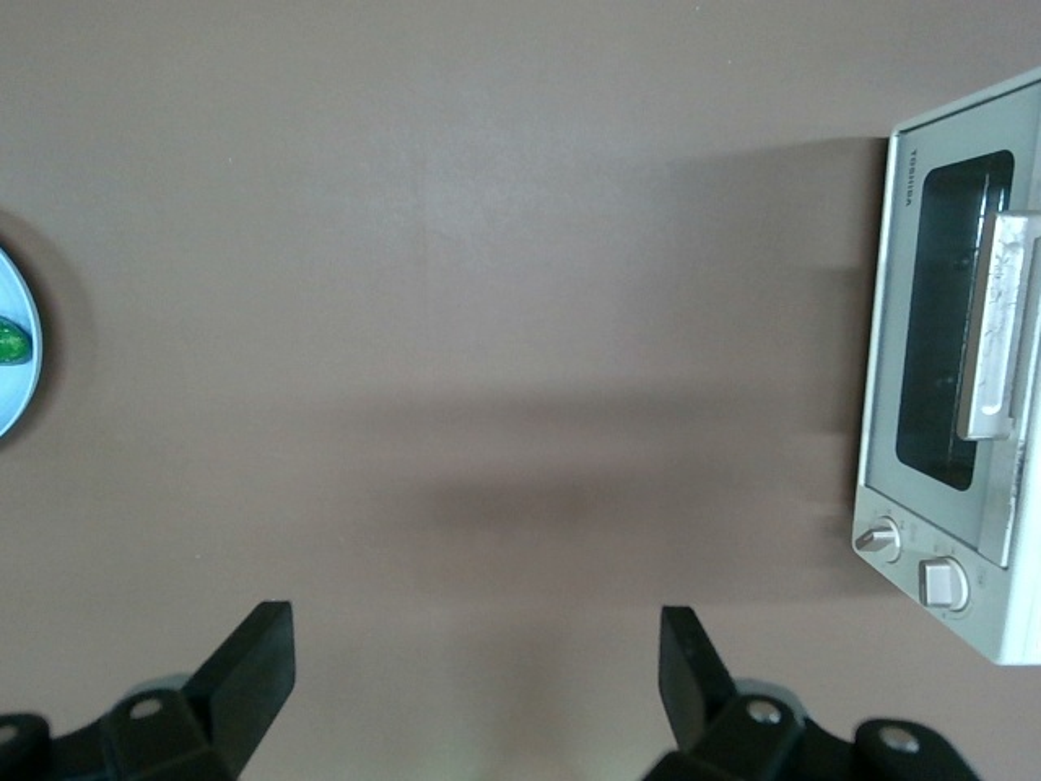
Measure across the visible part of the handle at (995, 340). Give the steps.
Actual size ≈ 13.1 cm
Opposite edges: (981, 437), (1014, 212)
Apparent size = √((1014 - 981)² + (437 - 212)²) = 227 px
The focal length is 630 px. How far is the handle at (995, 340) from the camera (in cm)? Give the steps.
Distance = focal length × actual size / apparent size = 630 × 13.1 / 227 = 36.4 cm
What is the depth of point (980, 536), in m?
0.403
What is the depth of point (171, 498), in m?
0.561
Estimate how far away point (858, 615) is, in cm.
60.6
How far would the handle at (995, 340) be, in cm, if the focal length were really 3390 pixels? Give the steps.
Distance = focal length × actual size / apparent size = 3390 × 13.1 / 227 = 195.6 cm
